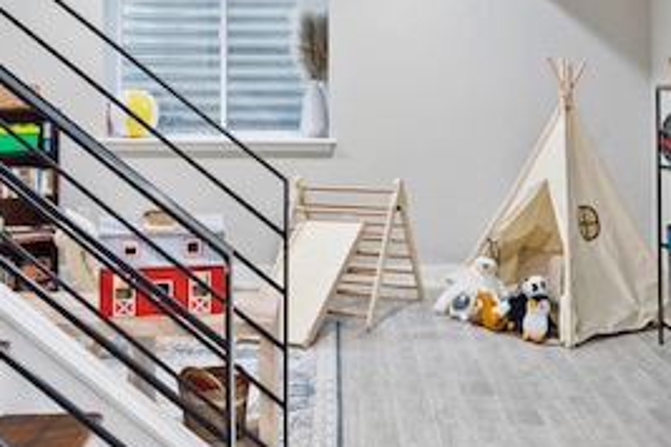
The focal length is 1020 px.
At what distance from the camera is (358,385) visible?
4.61m

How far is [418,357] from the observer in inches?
199

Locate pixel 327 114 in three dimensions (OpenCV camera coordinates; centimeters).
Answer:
(-5, -72, 664)

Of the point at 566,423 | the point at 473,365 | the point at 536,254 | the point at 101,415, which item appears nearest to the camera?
the point at 101,415

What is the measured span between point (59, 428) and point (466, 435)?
2023mm

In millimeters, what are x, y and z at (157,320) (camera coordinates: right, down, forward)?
(-523, 278, 3065)

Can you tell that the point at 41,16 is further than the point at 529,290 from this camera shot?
Yes

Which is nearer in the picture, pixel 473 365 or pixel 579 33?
pixel 473 365

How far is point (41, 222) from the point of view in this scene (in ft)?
20.0

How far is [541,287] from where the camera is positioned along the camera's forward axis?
17.8 ft

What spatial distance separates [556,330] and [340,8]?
247 centimetres

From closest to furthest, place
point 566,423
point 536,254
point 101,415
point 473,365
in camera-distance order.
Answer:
point 101,415 < point 566,423 < point 473,365 < point 536,254

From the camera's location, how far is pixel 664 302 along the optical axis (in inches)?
214

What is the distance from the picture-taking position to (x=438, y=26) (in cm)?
648

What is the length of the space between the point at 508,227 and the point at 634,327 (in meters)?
0.86

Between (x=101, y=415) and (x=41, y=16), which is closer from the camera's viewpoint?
(x=101, y=415)

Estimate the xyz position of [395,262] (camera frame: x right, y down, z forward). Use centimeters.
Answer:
(39, 24, 656)

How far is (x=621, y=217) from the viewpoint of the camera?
5.58m

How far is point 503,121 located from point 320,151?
47.4 inches

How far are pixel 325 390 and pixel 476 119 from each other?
8.65ft

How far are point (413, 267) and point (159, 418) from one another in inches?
149

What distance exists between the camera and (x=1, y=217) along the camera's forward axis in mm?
5992

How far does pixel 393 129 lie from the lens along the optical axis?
658cm
